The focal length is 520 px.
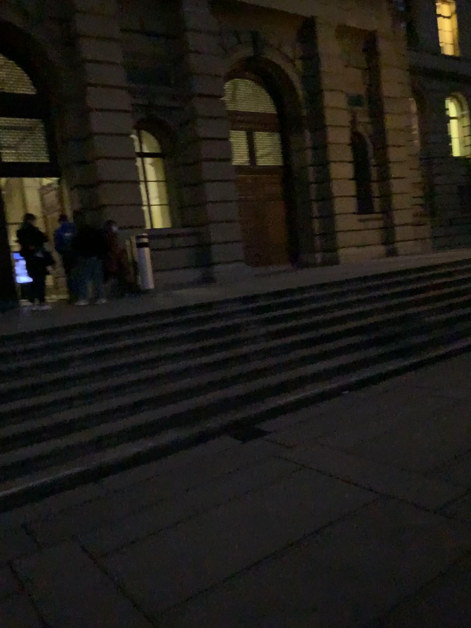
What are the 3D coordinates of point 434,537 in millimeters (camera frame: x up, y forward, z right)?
(-1236, 2812, 1074)

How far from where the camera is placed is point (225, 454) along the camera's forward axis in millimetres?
4449

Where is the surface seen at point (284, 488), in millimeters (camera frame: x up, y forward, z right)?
(-1265, 3656, 350)

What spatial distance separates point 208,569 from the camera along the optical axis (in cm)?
278

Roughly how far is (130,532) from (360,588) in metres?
1.49

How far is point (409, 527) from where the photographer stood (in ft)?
9.66

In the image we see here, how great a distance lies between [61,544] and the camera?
322 centimetres

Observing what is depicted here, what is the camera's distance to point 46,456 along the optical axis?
4.49 metres

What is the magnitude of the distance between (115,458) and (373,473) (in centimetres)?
213

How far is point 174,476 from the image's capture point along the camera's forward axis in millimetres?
4094

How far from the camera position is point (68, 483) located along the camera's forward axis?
414cm

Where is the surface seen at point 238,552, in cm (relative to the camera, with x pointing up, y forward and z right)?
(-136, 291, 2)

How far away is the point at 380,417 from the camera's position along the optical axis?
190 inches

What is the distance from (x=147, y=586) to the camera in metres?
2.69
